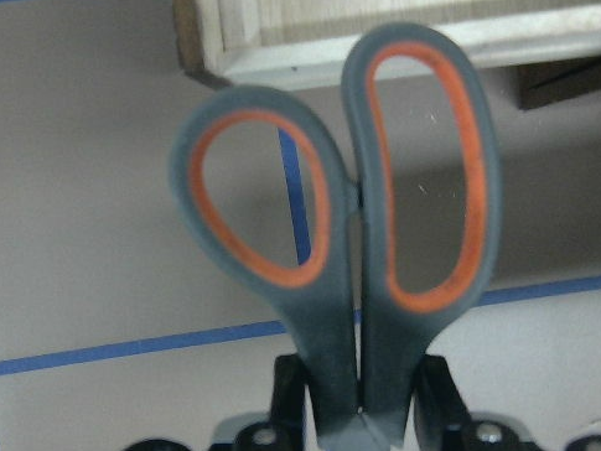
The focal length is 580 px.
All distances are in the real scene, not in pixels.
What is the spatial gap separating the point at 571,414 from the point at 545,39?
0.928 feet

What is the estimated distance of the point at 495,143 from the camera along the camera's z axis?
14.2 cm

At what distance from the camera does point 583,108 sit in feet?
1.260

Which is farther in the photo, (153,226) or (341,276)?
(153,226)

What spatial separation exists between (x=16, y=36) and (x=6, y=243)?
0.435 ft

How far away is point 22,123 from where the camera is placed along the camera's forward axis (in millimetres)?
381

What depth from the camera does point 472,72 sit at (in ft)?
0.455

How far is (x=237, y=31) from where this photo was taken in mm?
248

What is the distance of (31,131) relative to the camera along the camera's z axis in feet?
1.253

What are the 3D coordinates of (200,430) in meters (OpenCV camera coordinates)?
(-0.070, 0.143, 0.402)

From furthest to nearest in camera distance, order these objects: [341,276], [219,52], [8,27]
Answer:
1. [8,27]
2. [219,52]
3. [341,276]

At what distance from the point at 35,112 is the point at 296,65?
0.212 m

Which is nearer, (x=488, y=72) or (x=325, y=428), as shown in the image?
(x=325, y=428)

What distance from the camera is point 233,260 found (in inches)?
5.53

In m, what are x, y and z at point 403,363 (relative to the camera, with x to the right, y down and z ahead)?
(0.026, 0.035, 0.144)

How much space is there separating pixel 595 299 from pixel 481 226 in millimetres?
304

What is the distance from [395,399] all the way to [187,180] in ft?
0.249

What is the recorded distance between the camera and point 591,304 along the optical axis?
39.7cm

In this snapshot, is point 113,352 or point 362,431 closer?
point 362,431

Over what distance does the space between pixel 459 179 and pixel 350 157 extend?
8.1 centimetres

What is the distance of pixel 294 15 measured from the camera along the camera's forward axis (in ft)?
0.872

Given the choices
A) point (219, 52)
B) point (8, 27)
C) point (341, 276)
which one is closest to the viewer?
point (341, 276)

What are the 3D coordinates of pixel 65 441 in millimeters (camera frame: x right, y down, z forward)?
(-163, 150, 402)
